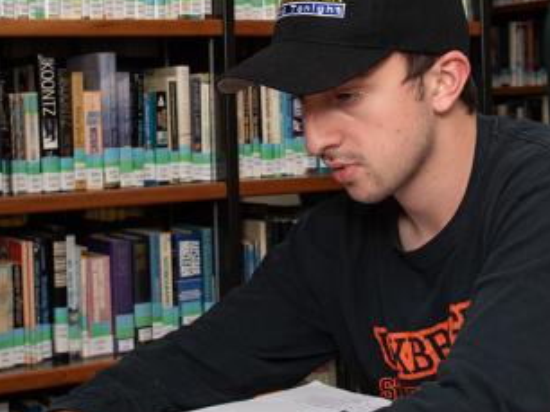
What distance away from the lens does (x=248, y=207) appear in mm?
2885

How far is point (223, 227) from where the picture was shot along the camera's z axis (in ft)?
8.99

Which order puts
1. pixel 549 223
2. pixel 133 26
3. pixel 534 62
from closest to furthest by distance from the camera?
pixel 549 223 → pixel 133 26 → pixel 534 62

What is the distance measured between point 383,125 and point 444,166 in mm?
97

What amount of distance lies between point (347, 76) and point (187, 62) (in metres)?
1.63

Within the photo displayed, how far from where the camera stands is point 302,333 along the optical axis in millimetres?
1481

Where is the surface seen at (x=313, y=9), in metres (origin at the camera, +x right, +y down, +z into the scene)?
(0.04, -0.21, 1.25)

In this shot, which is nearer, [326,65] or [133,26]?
[326,65]

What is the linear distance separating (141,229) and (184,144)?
0.24 meters

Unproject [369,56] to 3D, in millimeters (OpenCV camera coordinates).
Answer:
(100, -157, 1242)

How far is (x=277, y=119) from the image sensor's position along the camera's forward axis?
2.78 m

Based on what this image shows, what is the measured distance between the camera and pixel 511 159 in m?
1.29

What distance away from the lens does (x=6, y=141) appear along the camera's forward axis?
98.7 inches

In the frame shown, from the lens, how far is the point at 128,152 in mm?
2633

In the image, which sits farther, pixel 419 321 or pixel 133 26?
pixel 133 26

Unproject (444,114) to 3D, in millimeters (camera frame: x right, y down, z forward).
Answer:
(193, -104, 1337)

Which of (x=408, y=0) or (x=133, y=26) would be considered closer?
(x=408, y=0)

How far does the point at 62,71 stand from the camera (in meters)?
2.56

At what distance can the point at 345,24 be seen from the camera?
48.7 inches

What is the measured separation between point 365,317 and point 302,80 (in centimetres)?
33

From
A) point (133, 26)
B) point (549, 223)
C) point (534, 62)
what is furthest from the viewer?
point (534, 62)

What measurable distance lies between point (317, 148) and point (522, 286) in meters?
0.30

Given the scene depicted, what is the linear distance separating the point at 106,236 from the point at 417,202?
146cm
